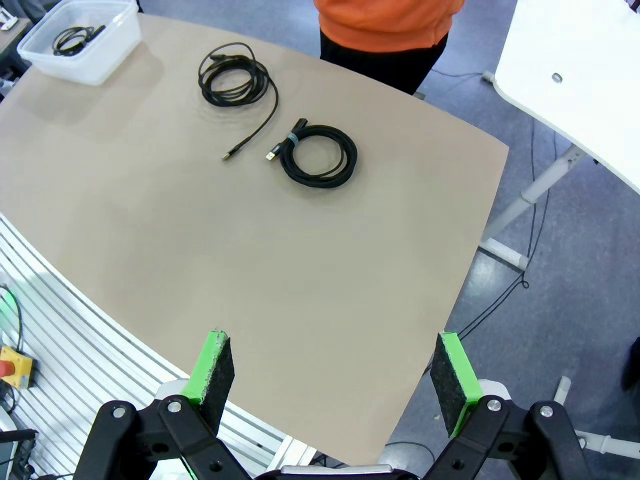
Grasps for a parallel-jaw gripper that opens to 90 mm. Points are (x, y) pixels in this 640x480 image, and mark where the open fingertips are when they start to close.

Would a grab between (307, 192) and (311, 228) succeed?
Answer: No

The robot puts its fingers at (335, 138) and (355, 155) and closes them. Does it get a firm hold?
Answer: No

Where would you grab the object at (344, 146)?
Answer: [[261, 160], [300, 158]]

